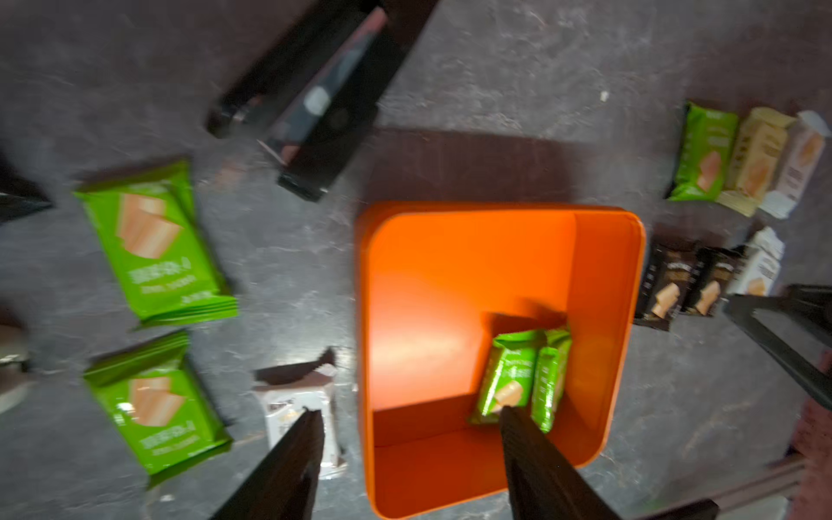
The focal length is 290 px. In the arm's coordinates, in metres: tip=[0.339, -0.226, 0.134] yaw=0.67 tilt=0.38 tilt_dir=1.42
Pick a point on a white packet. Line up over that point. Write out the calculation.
White packet: pixel (307, 394)
Spot straight below the gripper: (365, 296)
Error right in the picture ~ -0.043 m
Error up in the picture ~ -0.056 m
Picture right, in the arm's axes = (cos(yaw), sin(yaw)) = (cos(0.67), sin(0.67)) = (0.784, 0.621)
Picture up, in the arm's axes = (-sin(yaw), cos(yaw)) = (-0.621, 0.784)
Move = error right * picture right + error up * picture up = -0.043 * (0.784, 0.621) + (-0.056) * (-0.621, 0.784) = (0.001, -0.071) m
Goal = tip + move = (0.339, -0.226) + (0.001, -0.071) = (0.340, -0.297) m
Length of the move = sqrt(0.001**2 + (-0.071)**2) = 0.071 m
Already lined up (within 0.02 m)? 0.071 >= 0.02, so no
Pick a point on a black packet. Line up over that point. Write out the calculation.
Black packet: pixel (668, 278)
Spot straight below the gripper: (365, 296)
Error right in the picture ~ 0.276 m
Error up in the picture ~ -0.007 m, after correcting for the viewing angle (in raw pixels, the point is above the landing spot)
Picture right, in the arm's axes = (cos(yaw), sin(yaw)) = (cos(0.67), sin(0.67)) = (0.784, 0.621)
Picture up, in the arm's axes = (-sin(yaw), cos(yaw)) = (-0.621, 0.784)
Move = error right * picture right + error up * picture up = 0.276 * (0.784, 0.621) + (-0.007) * (-0.621, 0.784) = (0.221, 0.166) m
Goal = tip + move = (0.339, -0.226) + (0.221, 0.166) = (0.560, -0.060) m
Length of the move = sqrt(0.221**2 + 0.166**2) = 0.276 m
Already lined up (within 0.02 m)? 0.276 >= 0.02, so no
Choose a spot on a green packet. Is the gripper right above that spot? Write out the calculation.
Green packet: pixel (140, 210)
Spot straight below the gripper: (365, 296)
Error right in the picture ~ -0.116 m
Error up in the picture ~ 0.061 m
Picture right, in the arm's axes = (cos(yaw), sin(yaw)) = (cos(0.67), sin(0.67)) = (0.784, 0.621)
Picture up, in the arm's axes = (-sin(yaw), cos(yaw)) = (-0.621, 0.784)
Move = error right * picture right + error up * picture up = -0.116 * (0.784, 0.621) + 0.061 * (-0.621, 0.784) = (-0.129, -0.024) m
Goal = tip + move = (0.339, -0.226) + (-0.129, -0.024) = (0.210, -0.250) m
Length of the move = sqrt((-0.129)**2 + (-0.024)**2) = 0.131 m
Lined up (within 0.02 m)? 0.131 >= 0.02, so no
